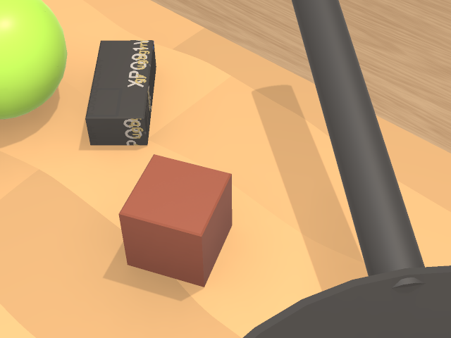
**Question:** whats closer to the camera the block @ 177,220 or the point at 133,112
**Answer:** The closer one is the block @ 177,220.

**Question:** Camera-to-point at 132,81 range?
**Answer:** Roughly 15.8 inches from the viewpoint.

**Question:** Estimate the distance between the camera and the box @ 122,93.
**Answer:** It's roughly 15.5 inches from the lens.

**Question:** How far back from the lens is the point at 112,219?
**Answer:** The camera is 14.3 inches from the point at 112,219.

